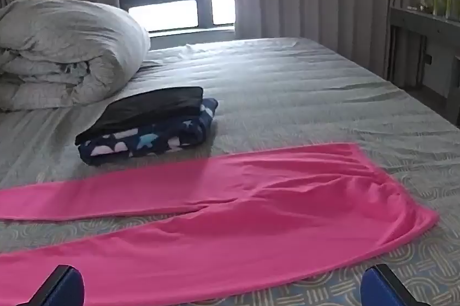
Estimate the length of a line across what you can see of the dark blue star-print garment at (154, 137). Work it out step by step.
True size: about 30.1 cm
Edges: (85, 163), (213, 116)
Size in the image = sqrt((213 - 85)^2 + (163 - 116)^2) = 136 px
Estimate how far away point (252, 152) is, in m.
0.680
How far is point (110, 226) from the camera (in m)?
0.516
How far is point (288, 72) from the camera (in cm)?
117.6
